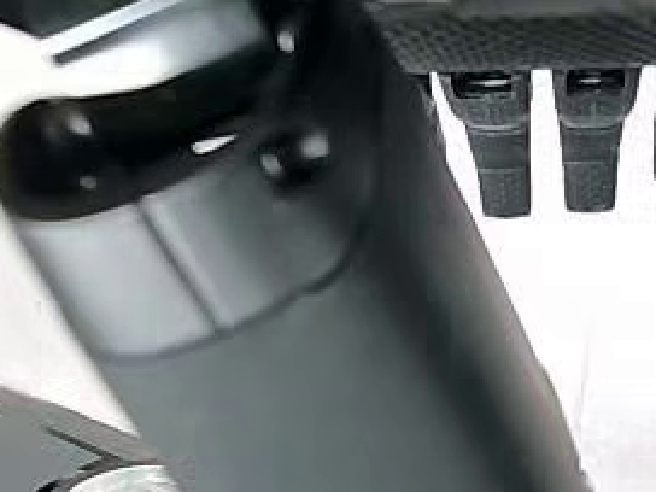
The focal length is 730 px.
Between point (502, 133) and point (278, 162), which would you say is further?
point (502, 133)

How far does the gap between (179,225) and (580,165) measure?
0.413ft

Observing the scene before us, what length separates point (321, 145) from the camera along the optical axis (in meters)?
0.055

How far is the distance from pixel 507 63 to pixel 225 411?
0.194 ft

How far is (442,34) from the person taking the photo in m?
0.082

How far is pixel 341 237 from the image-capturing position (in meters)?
0.056

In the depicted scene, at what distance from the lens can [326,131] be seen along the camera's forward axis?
5.6 cm

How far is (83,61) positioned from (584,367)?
581 mm

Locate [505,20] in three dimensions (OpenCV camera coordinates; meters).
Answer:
(0.019, -0.025, 0.080)

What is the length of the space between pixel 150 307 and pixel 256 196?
12mm

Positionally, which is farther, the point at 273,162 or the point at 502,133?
the point at 502,133

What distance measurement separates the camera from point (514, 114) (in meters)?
0.131

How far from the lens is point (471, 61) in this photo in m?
0.091

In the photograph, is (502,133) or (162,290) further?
(502,133)

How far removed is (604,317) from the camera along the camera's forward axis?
1.864 ft

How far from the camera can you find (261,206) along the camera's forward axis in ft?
0.176

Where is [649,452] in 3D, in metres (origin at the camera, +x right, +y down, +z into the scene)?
(0.258, 0.168, 0.544)

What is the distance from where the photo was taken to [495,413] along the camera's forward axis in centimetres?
6.5

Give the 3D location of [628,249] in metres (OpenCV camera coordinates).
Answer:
(0.241, 0.001, 0.555)
